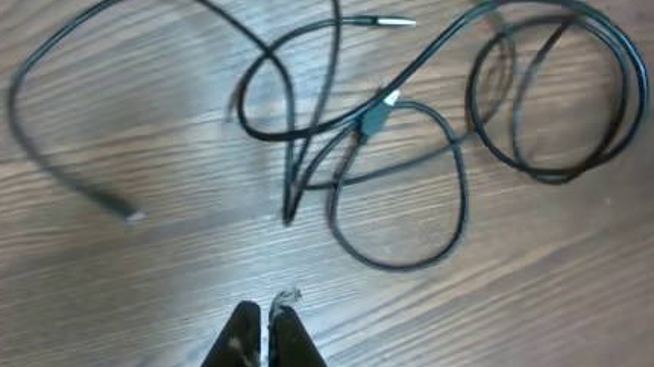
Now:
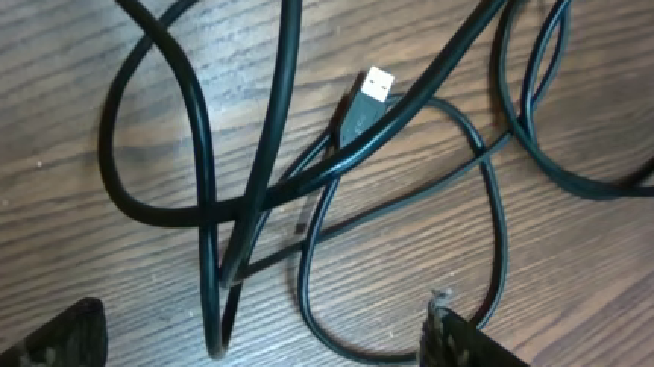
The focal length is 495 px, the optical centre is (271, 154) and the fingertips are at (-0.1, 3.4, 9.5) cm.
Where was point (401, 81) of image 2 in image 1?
[404, 94]
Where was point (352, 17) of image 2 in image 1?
[378, 54]
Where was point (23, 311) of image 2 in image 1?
[178, 201]
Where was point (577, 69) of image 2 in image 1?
[528, 96]
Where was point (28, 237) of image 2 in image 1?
[186, 160]
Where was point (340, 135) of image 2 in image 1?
[363, 125]
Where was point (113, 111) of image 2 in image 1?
[241, 95]
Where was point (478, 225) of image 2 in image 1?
[450, 190]
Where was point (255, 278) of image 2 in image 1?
[308, 199]
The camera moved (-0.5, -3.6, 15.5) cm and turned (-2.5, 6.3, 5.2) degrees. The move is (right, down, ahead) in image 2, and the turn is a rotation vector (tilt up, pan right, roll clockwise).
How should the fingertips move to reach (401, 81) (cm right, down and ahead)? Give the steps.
Match in image 1: (404, 94)
Lens distortion: small
Corrected for the turn = (404, 94) rotated by (2.5, -6.3, -5.2) degrees = (341, 64)
Disparity in x = 341 − 401 = -60 px
Pixels from centre = 341 − 271 = 70 px
Depth = (focal length × move right − pixels from centre × move ahead) ÷ disparity = (495 × (-0.5) − 70 × 15.5) ÷ (-60) = (-247.5 − 1085) ÷ (-60) = -1332.5 ÷ (-60) = 22.2 cm
Right of the camera = (x − centre x) × depth ÷ focal length = (401 − 271) × 22.2 ÷ 495 = 5.8 cm
Down from the camera = (y − centre y) × depth ÷ focal length = (81 − 154) × 22.2 ÷ 495 = -3.3 cm
From the fingertips = (right, down, depth) − fingertips = (5.8, -3.3, 22.2) − (-0.1, 3.4, 9.5) = (5.9, -6.7, 12.7) cm
Between the fingers? no
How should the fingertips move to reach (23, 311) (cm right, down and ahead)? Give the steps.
Match in image 1: (178, 201)
Lens distortion: small
Corrected for the turn = (178, 201) rotated by (2.5, -6.3, -5.2) degrees = (125, 191)
Disparity in y = 191 − 311 = -120 px
Pixels from centre = 191 − 154 = 37 px
Depth = (focal length × move down − pixels from centre × move ahead) ÷ disparity = (495 × (-3.6) − 37 × 15.5) ÷ (-120) = (-1782 − 573.5) ÷ (-120) = -2355.5 ÷ (-120) = 19.6 cm
Right of the camera = (x − centre x) × depth ÷ focal length = (23 − 271) × 19.6 ÷ 495 = -9.8 cm
Down from the camera = (y − centre y) × depth ÷ focal length = (311 − 154) × 19.6 ÷ 495 = 6.2 cm
From the fingertips = (right, down, depth) − fingertips = (-9.8, 6.2, 19.6) − (-0.1, 3.4, 9.5) = (-9.7, 2.8, 10.1) cm
Between the fingers? no
